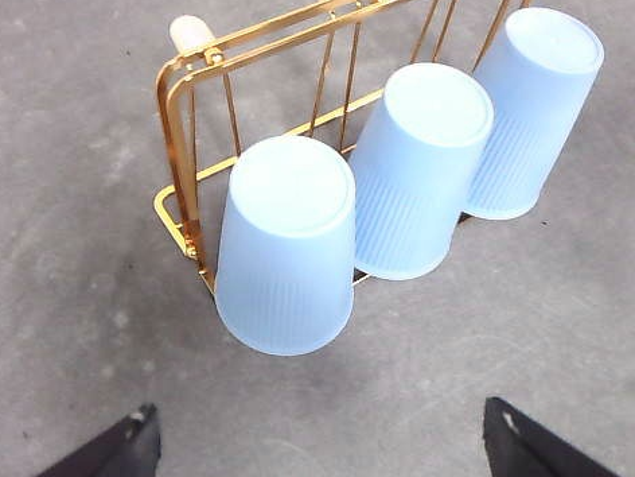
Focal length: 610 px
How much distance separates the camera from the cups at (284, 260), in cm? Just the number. 25.3
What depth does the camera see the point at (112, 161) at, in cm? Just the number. 44.9
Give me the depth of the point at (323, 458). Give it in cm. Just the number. 36.5
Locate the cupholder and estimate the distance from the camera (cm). (184, 152), 30.9 centimeters
